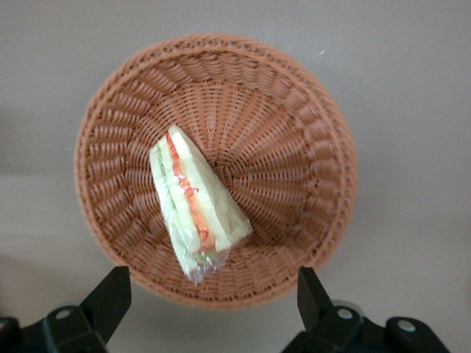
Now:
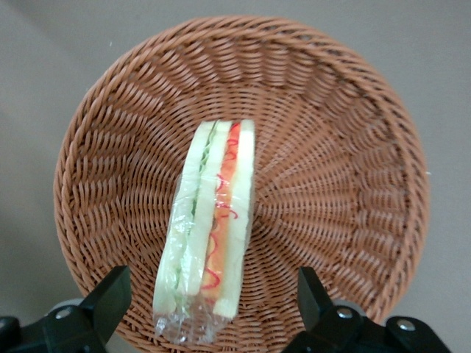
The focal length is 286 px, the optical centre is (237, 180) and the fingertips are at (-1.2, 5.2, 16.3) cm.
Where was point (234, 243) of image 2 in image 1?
[203, 205]
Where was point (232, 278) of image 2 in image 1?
[214, 225]
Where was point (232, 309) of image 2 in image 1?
[226, 242]
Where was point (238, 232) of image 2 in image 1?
[202, 198]
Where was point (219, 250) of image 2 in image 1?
[198, 216]
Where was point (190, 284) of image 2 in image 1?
[190, 245]
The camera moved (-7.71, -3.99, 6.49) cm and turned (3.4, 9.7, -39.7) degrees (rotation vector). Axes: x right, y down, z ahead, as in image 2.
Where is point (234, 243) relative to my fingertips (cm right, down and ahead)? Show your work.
Match in image 1: (203, 205)
Lens distortion: small
With the camera's turn undone = (203, 205) rotated by (-3.4, -9.7, 39.7) degrees = (142, 177)
Parallax in x = 142 - 234 = -92 px
Pixels from centre = 142 - 237 = -95 px
Depth = (focal length * move right - pixels from centre * move ahead) / parallax = (286 * (-7.71) - (-95) * 6.49) / (-92) = (-2205.06 - (-616.55)) / (-92) = -1588.51 / (-92) = 17.3 cm
Right of the camera = (x - centre x) * depth / focal length = (234 - 237) * 17.3 / 286 = -0.2 cm
Down from the camera = (y - centre y) * depth / focal length = (243 - 180) * 17.3 / 286 = 3.8 cm
Offset = (right, down, depth) - fingertips = (-0.2, 3.8, 17.3) - (-1.2, 5.2, 16.3) = (1.0, -1.4, 1.0) cm
Is that point where the fingertips would close? maybe
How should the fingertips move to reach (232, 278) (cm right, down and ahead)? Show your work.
Match in image 1: (214, 225)
Lens distortion: small
With the camera's turn undone = (214, 225) rotated by (-3.4, -9.7, 39.7) degrees = (137, 200)
Parallax in x = 137 - 232 = -95 px
Pixels from centre = 137 - 237 = -100 px
Depth = (focal length * move right - pixels from centre * move ahead) / parallax = (286 * (-7.71) - (-100) * 6.49) / (-95) = (-2205.06 - (-649)) / (-95) = -1556.06 / (-95) = 16.4 cm
Right of the camera = (x - centre x) * depth / focal length = (232 - 237) * 16.4 / 286 = -0.3 cm
Down from the camera = (y - centre y) * depth / focal length = (278 - 180) * 16.4 / 286 = 5.6 cm
Offset = (right, down, depth) - fingertips = (-0.3, 5.6, 16.4) - (-1.2, 5.2, 16.3) = (0.9, 0.4, 0.1) cm
Is that point where the fingertips would close? yes
